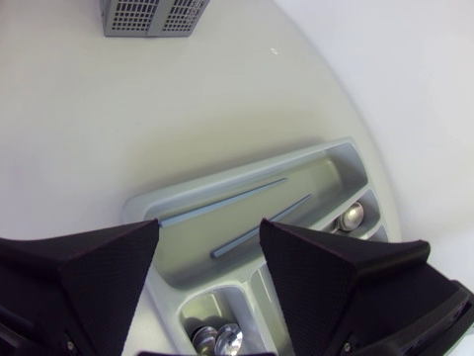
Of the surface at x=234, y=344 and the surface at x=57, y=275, the surface at x=57, y=275 is higher.
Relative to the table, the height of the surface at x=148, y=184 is zero centimetres.
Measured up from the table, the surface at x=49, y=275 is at fourteen centimetres.
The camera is twenty centimetres above the table.
